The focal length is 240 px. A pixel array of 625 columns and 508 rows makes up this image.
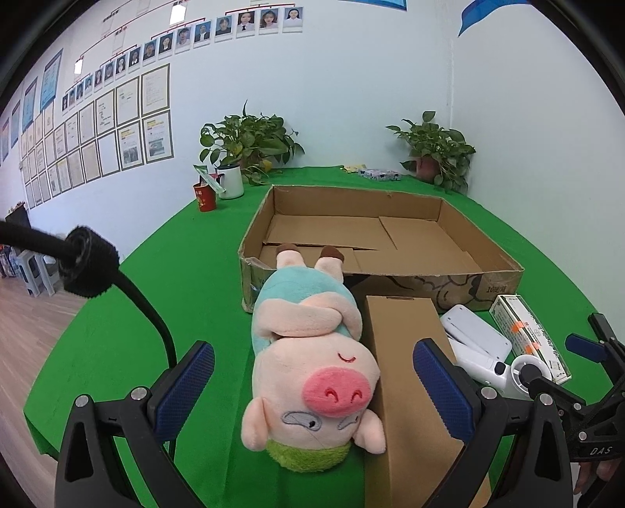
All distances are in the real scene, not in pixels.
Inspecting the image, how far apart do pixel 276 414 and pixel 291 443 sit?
2.5 centimetres

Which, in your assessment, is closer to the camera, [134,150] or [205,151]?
[205,151]

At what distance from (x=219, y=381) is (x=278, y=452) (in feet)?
0.429

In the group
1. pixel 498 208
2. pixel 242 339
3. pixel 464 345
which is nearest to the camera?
pixel 464 345

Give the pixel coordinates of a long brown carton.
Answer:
(405, 375)

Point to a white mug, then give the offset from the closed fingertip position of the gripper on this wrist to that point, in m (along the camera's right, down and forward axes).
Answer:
(230, 181), offset (-0.267, -0.327, 0.584)

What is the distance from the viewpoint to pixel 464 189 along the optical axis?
0.980m

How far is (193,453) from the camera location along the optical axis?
0.157 metres

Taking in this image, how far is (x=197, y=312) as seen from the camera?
320 mm

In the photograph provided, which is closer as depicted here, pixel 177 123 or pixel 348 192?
pixel 348 192

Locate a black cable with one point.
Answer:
(147, 309)

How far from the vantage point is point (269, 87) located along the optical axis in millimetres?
967

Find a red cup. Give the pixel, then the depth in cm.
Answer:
(206, 198), 64.9 cm

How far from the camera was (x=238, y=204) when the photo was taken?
2.353 feet

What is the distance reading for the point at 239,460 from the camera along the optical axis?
0.161 meters

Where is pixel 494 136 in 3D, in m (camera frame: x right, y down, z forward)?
(0.845, -0.621, 0.742)

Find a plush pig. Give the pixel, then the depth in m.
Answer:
(309, 360), 0.141 m

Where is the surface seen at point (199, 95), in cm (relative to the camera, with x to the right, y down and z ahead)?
(-62.8, -96.7, 95.2)

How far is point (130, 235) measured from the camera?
1389mm

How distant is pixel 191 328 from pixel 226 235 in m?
0.289

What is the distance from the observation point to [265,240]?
455 mm

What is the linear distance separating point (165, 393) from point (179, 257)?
45.4cm
